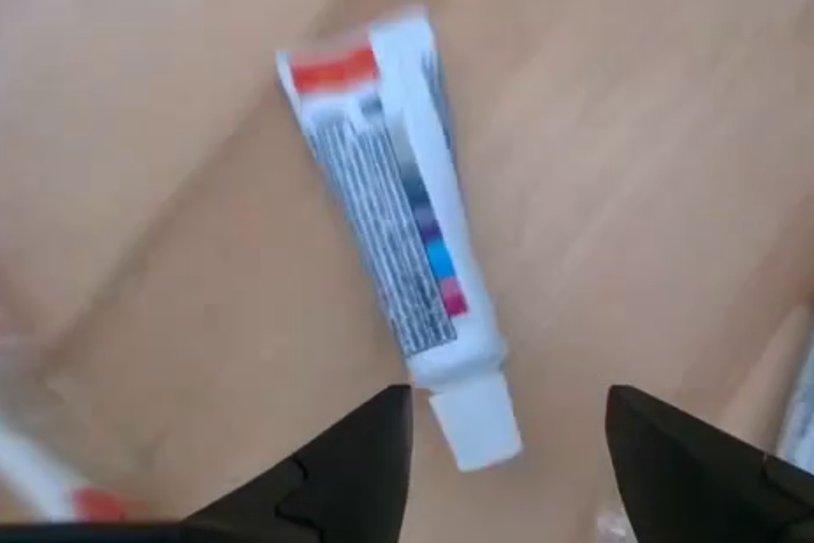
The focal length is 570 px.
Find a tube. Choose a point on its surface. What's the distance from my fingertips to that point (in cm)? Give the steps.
Where the fingertips would meet: pixel (514, 416), depth: about 11.0 cm
Tube: pixel (364, 90), depth: about 12.8 cm
Forward = object depth - fingertip depth = 12.8 - 11.0 = 1.8 cm
Right of the fingertips: about -3.2 cm
Down from the fingertips: about -7.0 cm
Straight-line distance = sqrt(forward^2 + right^2 + down^2) = sqrt(1.8^2 + (-3.2)^2 + (-7.0)^2) = 7.9 cm
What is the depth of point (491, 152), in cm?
13.9
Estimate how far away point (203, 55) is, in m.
0.13
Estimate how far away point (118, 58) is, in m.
0.13
